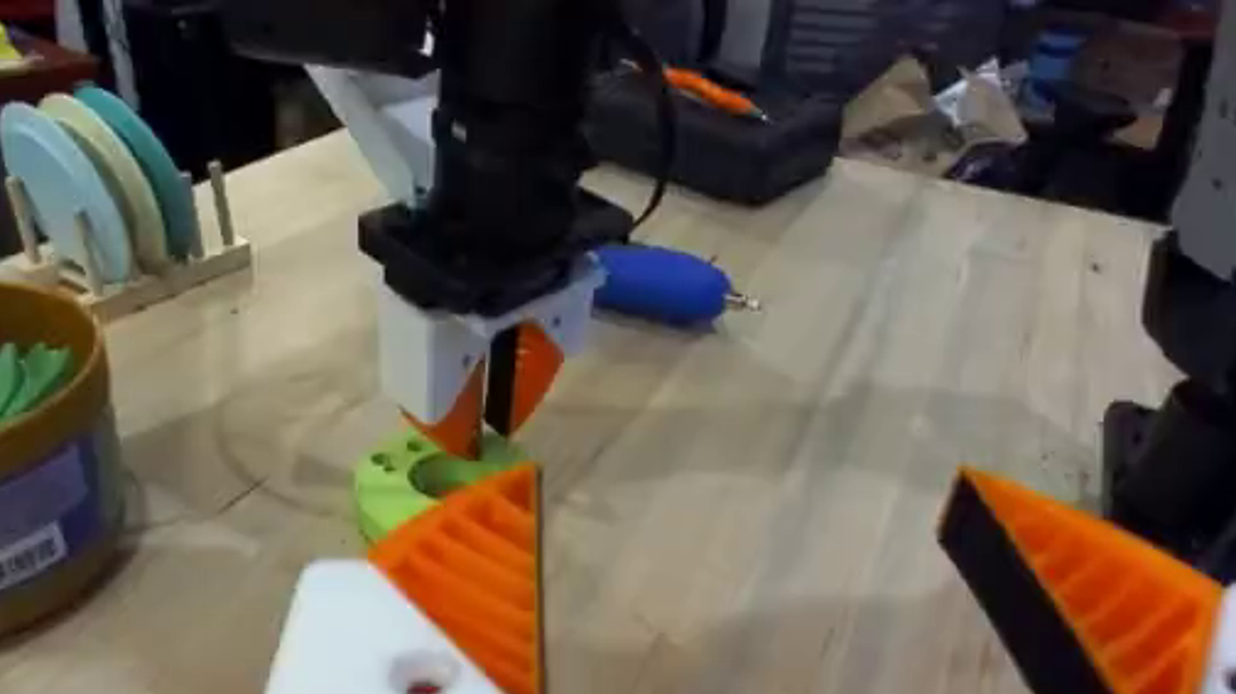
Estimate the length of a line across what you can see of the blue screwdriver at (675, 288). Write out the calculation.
Real span ≈ 4.4 cm
Opposite edges: (669, 322), (683, 254)
Apparent span = √((683 − 669)² + (322 − 254)²) = 69 px
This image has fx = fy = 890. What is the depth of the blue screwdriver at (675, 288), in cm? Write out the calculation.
Depth = focal length × real span ÷ apparent span = 890 × 4.4 ÷ 69 = 56.8 cm
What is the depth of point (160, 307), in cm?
58.0
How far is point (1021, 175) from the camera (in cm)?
153.1
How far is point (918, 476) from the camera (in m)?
0.48
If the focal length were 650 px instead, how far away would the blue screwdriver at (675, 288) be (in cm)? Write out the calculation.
Depth = focal length × real span ÷ apparent span = 650 × 4.4 ÷ 69 = 41.4 cm
